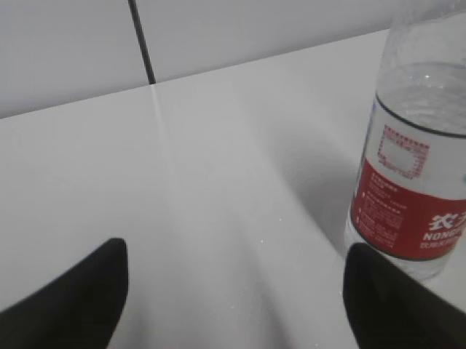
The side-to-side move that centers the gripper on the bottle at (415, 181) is 8.1 cm right.
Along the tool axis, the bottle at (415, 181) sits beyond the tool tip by 5.0 cm.
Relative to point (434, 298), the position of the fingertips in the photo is higher.
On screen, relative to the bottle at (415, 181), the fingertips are lower.
